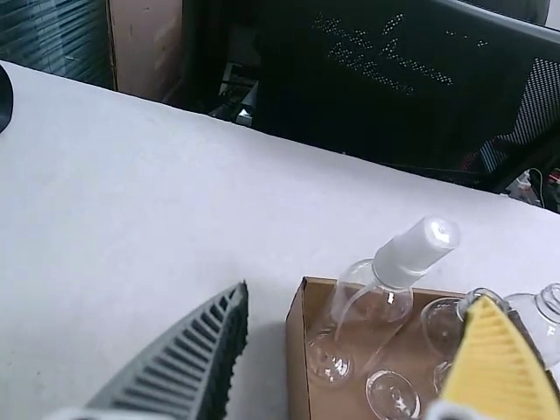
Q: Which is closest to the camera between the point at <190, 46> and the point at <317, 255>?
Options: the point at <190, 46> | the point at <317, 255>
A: the point at <317, 255>
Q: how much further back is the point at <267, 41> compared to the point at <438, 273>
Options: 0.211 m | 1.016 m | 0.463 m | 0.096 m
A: 0.211 m
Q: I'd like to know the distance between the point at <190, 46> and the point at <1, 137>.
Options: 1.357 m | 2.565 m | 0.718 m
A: 1.357 m
